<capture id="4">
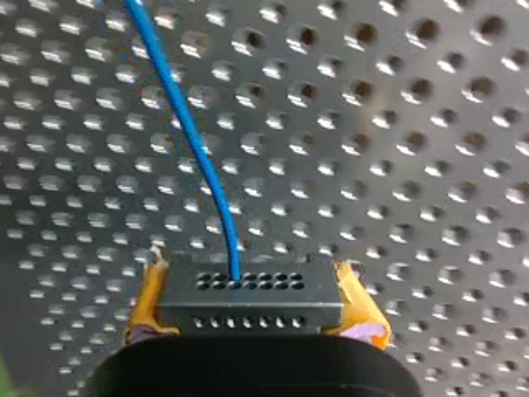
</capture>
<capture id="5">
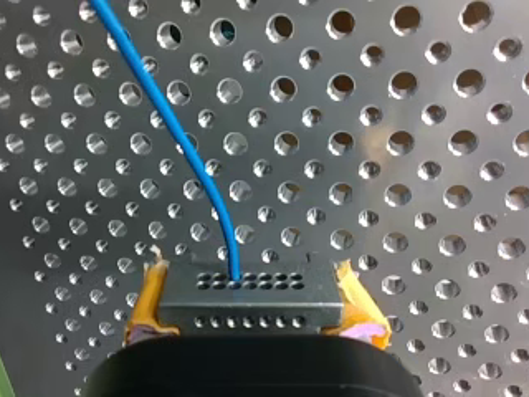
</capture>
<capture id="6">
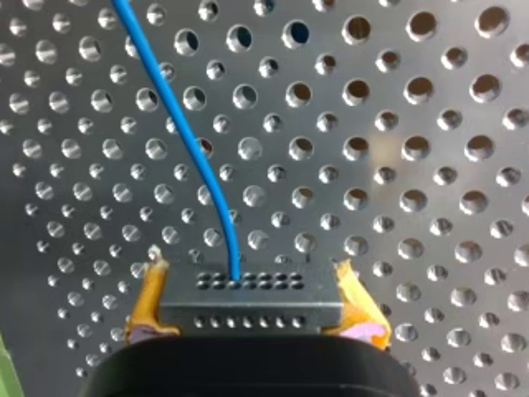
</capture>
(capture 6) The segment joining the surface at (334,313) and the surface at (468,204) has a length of 0.10 m.
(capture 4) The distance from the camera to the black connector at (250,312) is 0.11 m.
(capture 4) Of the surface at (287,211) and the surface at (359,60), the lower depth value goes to the surface at (359,60).
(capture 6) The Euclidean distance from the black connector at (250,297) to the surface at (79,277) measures 0.16 m.
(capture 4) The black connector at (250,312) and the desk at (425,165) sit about 0.11 m from each other.
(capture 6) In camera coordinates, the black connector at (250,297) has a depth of 0.11 m.
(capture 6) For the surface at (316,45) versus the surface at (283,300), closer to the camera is the surface at (283,300).
